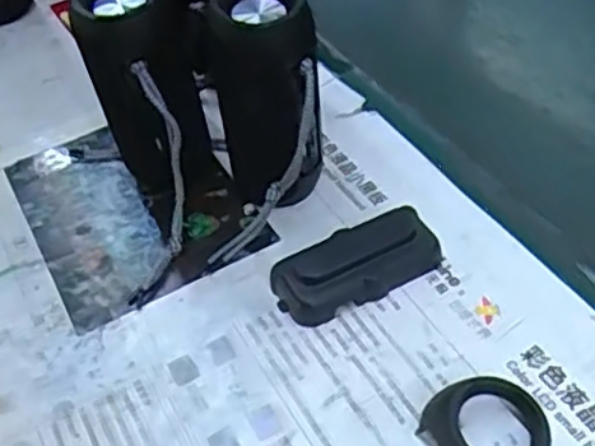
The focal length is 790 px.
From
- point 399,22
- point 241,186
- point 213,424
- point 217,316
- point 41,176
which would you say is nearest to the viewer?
point 213,424

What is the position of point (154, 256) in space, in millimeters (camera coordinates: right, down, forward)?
(-97, 23, 547)

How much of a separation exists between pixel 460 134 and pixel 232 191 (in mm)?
184

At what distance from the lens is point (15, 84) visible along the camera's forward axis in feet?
2.434

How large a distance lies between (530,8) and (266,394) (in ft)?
2.560

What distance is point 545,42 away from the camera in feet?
3.503

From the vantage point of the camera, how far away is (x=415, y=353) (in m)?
0.464

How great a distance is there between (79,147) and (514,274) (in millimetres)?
361

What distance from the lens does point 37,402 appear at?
0.477 m

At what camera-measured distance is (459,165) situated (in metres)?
0.568

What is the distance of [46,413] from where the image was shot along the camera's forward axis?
1.544 feet

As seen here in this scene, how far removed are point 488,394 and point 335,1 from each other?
0.603 meters

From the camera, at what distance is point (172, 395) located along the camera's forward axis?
0.467 metres

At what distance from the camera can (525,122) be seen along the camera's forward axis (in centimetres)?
61.5

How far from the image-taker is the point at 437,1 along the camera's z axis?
1033mm

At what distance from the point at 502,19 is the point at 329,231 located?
0.655 m

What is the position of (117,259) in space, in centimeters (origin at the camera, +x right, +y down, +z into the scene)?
(-12.3, 2.5, 55.0)

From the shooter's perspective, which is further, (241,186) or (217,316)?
(241,186)

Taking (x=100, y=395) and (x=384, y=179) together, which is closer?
(x=100, y=395)

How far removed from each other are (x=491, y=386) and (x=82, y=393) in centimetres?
23.8

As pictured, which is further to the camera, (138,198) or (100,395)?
(138,198)

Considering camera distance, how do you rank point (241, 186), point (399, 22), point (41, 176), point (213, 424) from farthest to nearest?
point (399, 22), point (41, 176), point (241, 186), point (213, 424)

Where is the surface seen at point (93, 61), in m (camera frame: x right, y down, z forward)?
(-0.136, -0.108, 0.540)
